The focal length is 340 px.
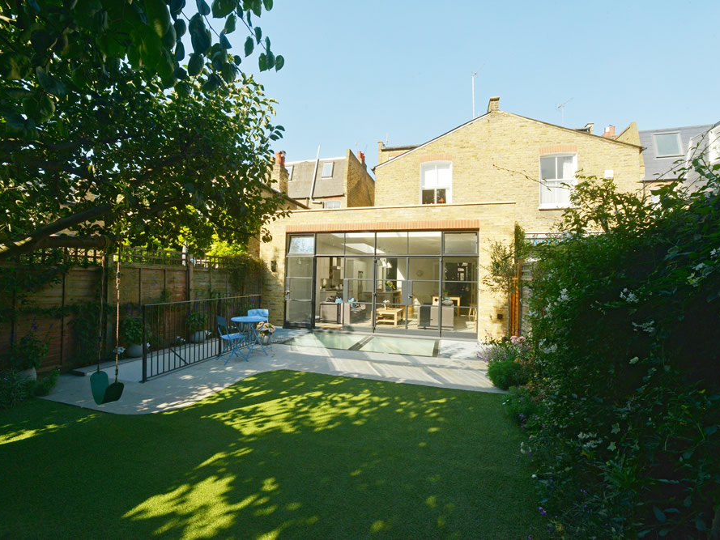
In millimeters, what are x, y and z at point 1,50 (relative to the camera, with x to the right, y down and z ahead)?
(-2697, -1648, 2457)

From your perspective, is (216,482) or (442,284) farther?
(442,284)

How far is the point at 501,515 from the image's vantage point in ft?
9.10

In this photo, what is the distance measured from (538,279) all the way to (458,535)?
9.31ft

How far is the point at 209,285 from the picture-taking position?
9859mm

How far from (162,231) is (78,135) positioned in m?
1.36

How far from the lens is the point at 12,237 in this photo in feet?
11.1

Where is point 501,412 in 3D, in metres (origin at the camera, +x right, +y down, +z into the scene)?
(1.98, 2.01, 4.97)

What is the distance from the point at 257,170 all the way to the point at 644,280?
418cm

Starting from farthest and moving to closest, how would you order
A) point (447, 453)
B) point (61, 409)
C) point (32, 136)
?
point (61, 409) > point (447, 453) > point (32, 136)

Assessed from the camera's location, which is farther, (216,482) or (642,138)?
(642,138)

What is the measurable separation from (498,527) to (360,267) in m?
9.70

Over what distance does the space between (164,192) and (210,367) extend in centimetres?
398

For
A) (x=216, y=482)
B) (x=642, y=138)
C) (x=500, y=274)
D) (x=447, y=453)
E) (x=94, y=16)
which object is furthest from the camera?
(x=642, y=138)

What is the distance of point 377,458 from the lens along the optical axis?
362cm

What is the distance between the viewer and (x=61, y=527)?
95.5 inches

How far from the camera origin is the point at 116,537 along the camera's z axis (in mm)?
2362

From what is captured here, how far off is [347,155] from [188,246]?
53.2 feet

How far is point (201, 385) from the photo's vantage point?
5784 millimetres

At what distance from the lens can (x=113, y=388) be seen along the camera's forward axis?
12.2 feet

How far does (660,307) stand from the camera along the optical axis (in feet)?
6.68

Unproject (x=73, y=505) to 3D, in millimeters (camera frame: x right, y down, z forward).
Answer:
(-2316, 1899, 2668)

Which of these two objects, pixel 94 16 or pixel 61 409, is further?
pixel 61 409
